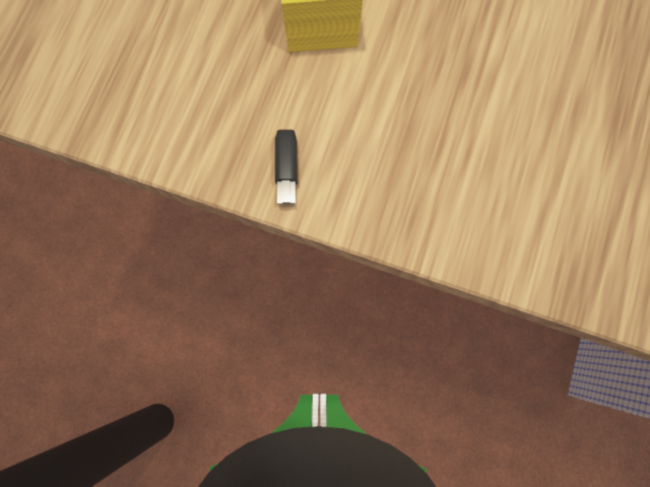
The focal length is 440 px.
Give me the depth of the surface at <232, 444>. Answer: 44.2 inches
The plug seen at <285, 166> is how far from the camera? Answer: 11.5 inches
Please report how much more distance separates the camera from the surface at <238, 399> than from the surface at <323, 138>. Answer: 32.9 inches
Compare the depth of the surface at <27, 63> and the surface at <413, 339>; which is closer to the camera? Answer: The surface at <27, 63>
depth of the surface at <649, 175> Answer: 11.9 inches
Range to the surface at <455, 61>? Answer: 12.6 inches
how far between the plug seen at <285, 166> and the surface at <413, 339> Answer: 38.1 inches
